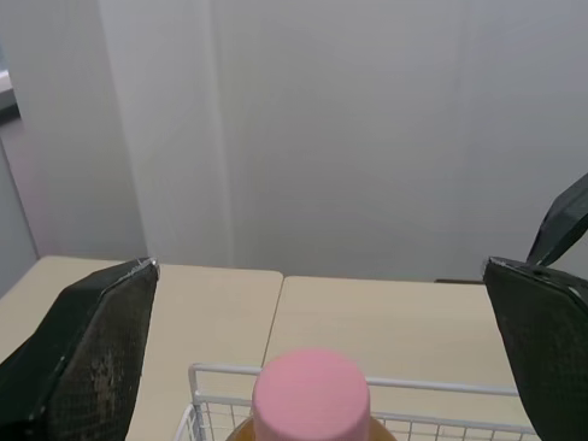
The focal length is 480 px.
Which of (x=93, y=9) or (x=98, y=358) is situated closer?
(x=98, y=358)

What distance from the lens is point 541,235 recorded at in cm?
20.5

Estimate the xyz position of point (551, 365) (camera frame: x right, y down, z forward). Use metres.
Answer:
(0.042, 0.024, 0.077)

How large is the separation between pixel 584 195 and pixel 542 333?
0.164 m

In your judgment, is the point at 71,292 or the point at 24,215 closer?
the point at 71,292

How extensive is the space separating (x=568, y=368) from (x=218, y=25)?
3.312 feet

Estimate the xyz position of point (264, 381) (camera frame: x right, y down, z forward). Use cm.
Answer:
(-0.7, 4.1, 12.1)

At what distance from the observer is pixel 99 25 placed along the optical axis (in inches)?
28.19

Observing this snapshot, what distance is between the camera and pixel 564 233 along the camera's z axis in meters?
0.203

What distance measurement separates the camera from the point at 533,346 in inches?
3.28

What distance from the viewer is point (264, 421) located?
0.112 meters

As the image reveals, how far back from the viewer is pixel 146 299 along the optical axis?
92 millimetres

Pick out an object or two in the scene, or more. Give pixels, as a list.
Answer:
- white wall [376,94]

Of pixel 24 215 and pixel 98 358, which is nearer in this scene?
pixel 98 358

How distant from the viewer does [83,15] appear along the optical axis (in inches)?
28.18

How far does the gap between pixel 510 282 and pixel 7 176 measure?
89.1 cm

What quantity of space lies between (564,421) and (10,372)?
82 millimetres

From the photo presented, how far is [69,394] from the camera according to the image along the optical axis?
6.0cm
